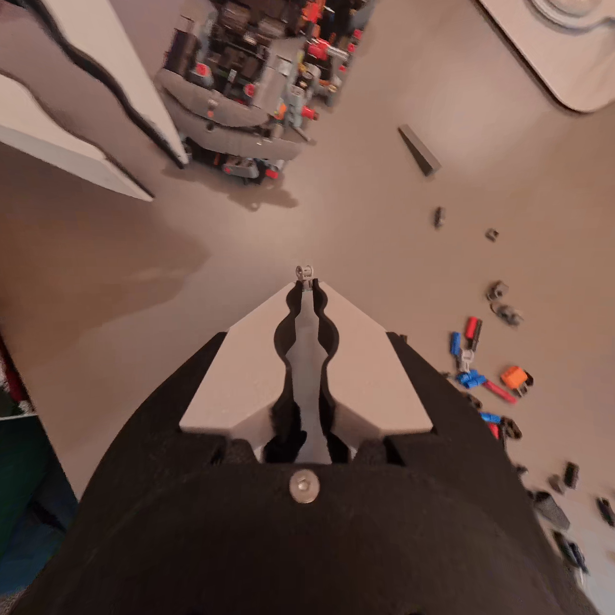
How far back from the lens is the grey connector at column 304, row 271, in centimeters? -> 15.0 centimeters
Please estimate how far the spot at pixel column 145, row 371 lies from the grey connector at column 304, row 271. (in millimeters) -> 116 millimeters
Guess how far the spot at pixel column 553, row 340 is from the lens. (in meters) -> 0.191 meters
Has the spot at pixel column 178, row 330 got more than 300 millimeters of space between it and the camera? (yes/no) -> no
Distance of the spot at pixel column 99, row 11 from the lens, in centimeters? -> 9.4 centimeters
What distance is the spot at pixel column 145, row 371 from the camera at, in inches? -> 6.3 inches
